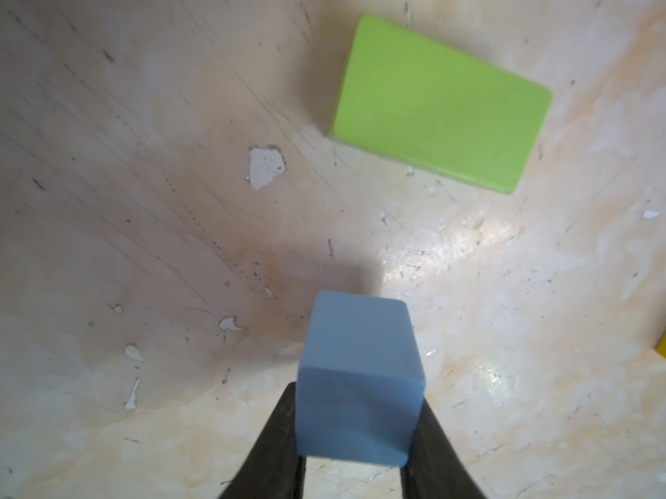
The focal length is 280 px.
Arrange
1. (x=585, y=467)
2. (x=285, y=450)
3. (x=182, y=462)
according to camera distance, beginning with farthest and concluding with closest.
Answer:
(x=585, y=467) > (x=182, y=462) > (x=285, y=450)

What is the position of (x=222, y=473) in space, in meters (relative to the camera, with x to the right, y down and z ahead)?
(-0.048, 0.092, 0.128)

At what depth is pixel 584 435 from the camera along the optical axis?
0.142 meters

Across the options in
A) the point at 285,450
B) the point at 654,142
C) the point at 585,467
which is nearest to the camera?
the point at 285,450

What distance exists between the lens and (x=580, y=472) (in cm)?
15.2

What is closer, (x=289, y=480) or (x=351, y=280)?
(x=289, y=480)

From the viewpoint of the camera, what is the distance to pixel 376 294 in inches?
4.12

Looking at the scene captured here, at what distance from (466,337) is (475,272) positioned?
2.8 cm

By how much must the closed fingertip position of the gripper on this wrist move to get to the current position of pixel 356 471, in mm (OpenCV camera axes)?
(7, 52, 39)

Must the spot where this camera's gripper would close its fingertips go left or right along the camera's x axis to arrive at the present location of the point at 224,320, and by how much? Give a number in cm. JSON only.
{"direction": "left", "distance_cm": 4.3}

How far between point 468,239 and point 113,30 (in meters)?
0.121

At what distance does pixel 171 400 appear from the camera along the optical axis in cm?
11.3

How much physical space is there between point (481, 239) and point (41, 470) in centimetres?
19.1

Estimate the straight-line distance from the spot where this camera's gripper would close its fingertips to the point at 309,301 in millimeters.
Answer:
33

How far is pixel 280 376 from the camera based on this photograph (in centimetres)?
11.3

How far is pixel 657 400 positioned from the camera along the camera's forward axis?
0.138 m

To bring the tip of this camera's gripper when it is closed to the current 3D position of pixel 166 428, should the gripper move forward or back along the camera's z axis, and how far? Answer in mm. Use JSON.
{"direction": "forward", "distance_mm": 21}

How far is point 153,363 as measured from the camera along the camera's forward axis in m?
0.107

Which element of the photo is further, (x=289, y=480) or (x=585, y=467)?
(x=585, y=467)

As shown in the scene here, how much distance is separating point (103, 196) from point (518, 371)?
6.70 inches

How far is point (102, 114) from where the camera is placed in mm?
79

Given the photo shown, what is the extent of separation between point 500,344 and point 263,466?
0.102 metres

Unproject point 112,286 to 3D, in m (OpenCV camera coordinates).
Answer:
(-0.072, 0.011, 0.096)

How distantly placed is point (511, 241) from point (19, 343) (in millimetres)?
175

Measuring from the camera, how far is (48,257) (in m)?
0.091

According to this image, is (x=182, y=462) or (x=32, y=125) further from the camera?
(x=182, y=462)

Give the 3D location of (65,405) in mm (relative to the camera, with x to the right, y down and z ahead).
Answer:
(-98, 54, 110)
